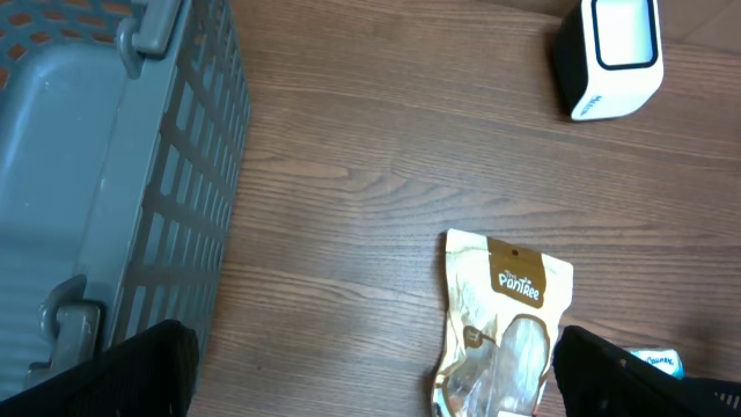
Query: As the wrist camera sees it, which direction, right or left, brings the gripper toward contact with the packet at pixel [511, 283]?
Result: right
Query: Is the claim 'the packet at pixel [511, 283] is not on the left side of the photo' correct?
Result: yes
